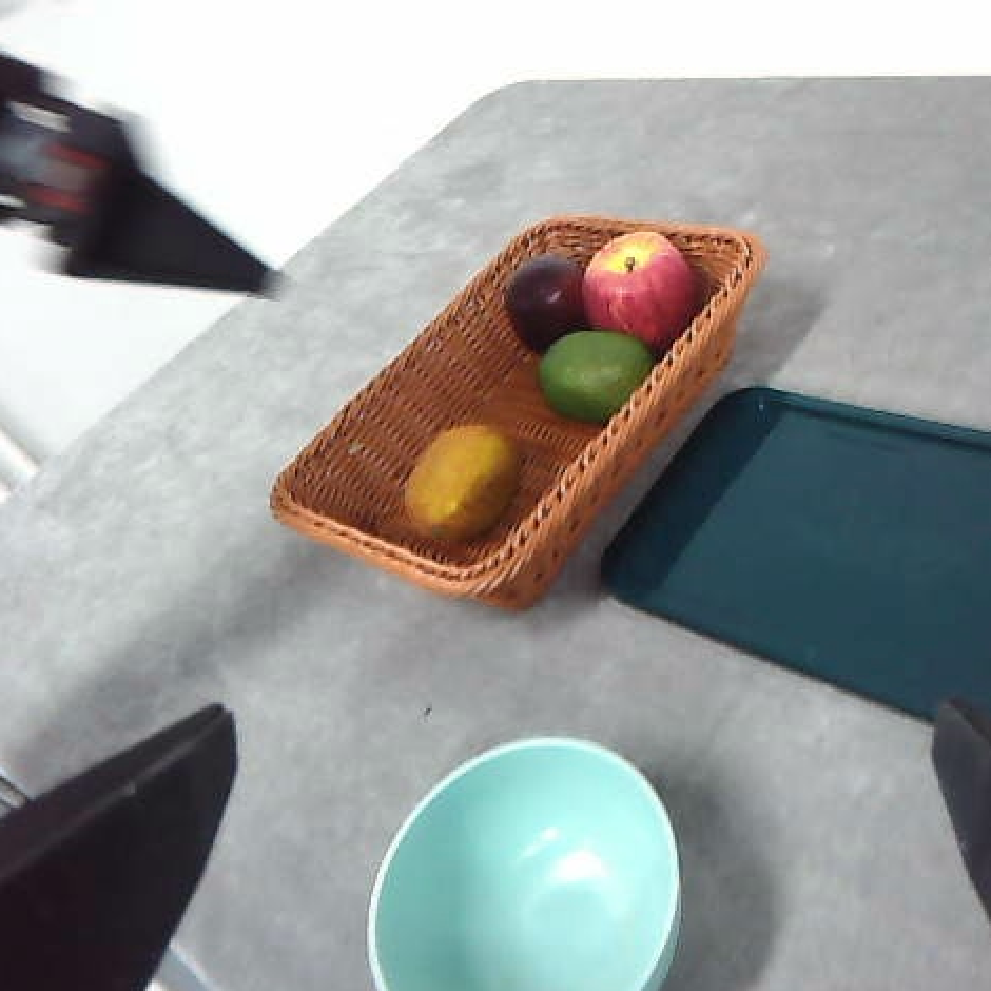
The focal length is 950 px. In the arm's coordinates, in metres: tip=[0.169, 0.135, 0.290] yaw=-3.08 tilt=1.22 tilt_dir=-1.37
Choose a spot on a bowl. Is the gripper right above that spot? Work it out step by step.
Bowl: at (523, 880)
Spot straight below the gripper: below the image
Gap right in the image ~ -0.126 m
Gap up in the image ~ 0.120 m
Image right, in the arm's axes = (cos(yaw), sin(yaw)) = (cos(-3.08), sin(-3.08)) = (-0.998, -0.062)
Image up, in the arm's axes = (-sin(yaw), cos(yaw)) = (0.062, -0.998)
Move = gap right * image right + gap up * image up = -0.126 * (-0.998, -0.062) + 0.120 * (0.062, -0.998) = (0.133, -0.112) m
New position = tip + move = (0.169, 0.135) + (0.133, -0.112) = (0.302, 0.023) m
Length of the move = sqrt(0.133**2 + (-0.112)**2) = 0.174 m
Lined up (within 0.02 m)? 0.174 >= 0.02, so no
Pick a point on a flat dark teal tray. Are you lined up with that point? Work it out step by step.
Flat dark teal tray: at (924, 570)
Spot straight below the gripper: below the image
Gap right in the image ~ 0.072 m
Gap up in the image ~ 0.235 m
Image right, in the arm's axes = (cos(yaw), sin(yaw)) = (cos(-3.08), sin(-3.08)) = (-0.998, -0.062)
Image up, in the arm's axes = (-sin(yaw), cos(yaw)) = (0.062, -0.998)
Move = gap right * image right + gap up * image up = 0.072 * (-0.998, -0.062) + 0.235 * (0.062, -0.998) = (-0.057, -0.239) m
New position = tip + move = (0.169, 0.135) + (-0.057, -0.239) = (0.112, -0.104) m
Length of the move = sqrt((-0.057)**2 + (-0.239)**2) = 0.246 m
Lined up (within 0.02 m)? 0.246 >= 0.02, so no
